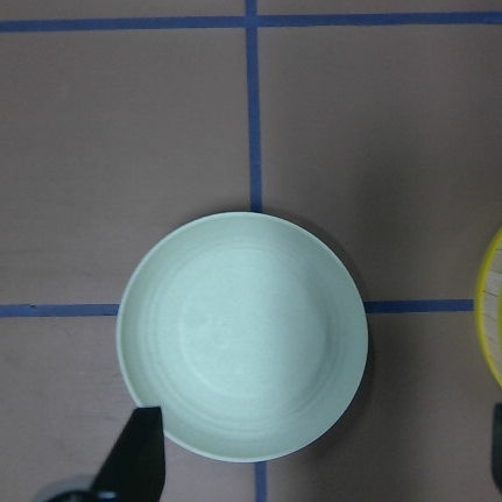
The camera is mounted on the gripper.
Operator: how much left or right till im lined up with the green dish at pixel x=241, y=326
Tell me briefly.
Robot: Close to 4.7 centimeters to the left.
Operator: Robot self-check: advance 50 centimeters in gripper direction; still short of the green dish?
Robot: no
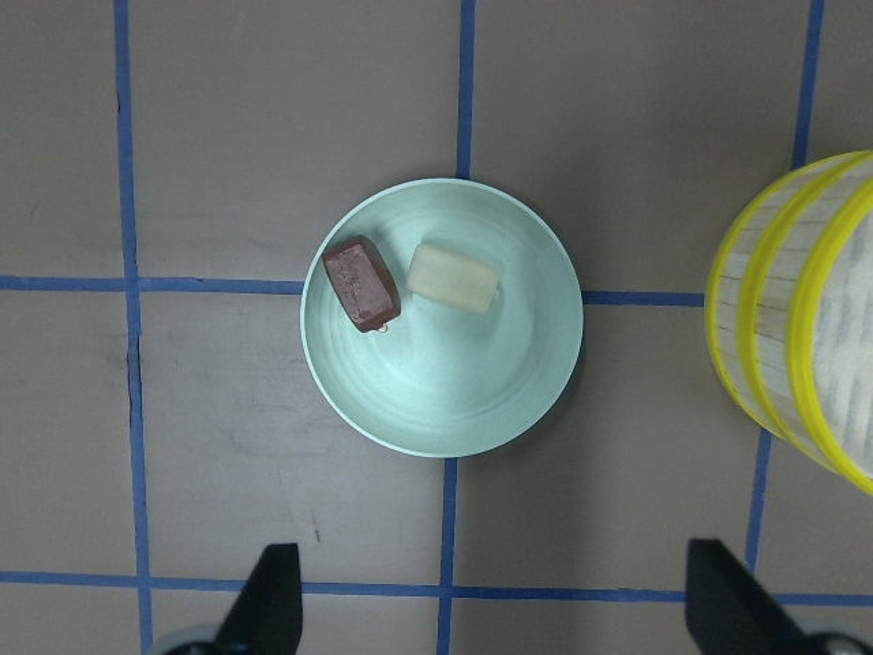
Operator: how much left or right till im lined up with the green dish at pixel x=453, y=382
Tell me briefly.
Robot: Close to 0.3 centimeters to the left.
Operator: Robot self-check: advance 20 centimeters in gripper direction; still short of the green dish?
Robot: yes
